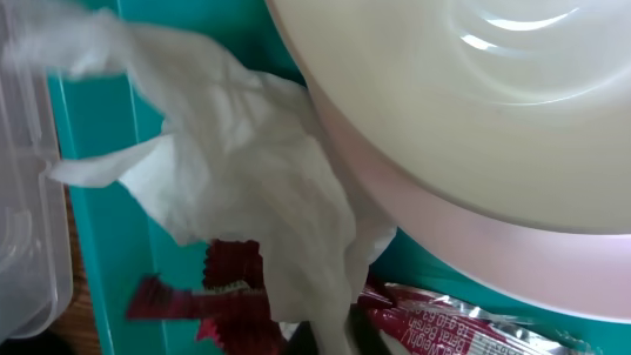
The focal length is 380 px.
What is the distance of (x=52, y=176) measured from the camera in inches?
5.21

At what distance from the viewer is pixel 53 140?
0.130 metres

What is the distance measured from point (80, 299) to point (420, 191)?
0.460 ft

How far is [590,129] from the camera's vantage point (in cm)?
8.9

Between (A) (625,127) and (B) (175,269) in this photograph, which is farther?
(B) (175,269)

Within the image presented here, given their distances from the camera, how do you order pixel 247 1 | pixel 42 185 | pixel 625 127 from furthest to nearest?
pixel 42 185, pixel 247 1, pixel 625 127

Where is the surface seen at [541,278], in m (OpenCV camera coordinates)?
(0.062, 0.028, 0.100)

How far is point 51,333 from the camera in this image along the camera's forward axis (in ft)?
0.531

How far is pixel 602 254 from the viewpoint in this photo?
100 mm

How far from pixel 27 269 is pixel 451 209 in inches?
5.84

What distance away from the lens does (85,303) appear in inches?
6.14

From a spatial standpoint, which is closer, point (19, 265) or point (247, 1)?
point (247, 1)

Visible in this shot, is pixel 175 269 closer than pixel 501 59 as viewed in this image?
No

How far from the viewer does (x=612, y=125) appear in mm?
88

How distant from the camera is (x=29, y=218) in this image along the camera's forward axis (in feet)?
0.449

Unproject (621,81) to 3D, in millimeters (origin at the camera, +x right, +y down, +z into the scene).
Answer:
(77, -24, 91)

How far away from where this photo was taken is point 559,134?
0.296 feet

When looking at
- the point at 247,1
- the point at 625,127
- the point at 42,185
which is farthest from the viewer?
the point at 42,185

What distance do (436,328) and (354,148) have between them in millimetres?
70

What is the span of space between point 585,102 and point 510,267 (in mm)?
47

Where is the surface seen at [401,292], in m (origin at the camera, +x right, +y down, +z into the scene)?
(0.029, 0.039, 0.127)

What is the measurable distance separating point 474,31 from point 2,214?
16.0cm

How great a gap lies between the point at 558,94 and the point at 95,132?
0.134m
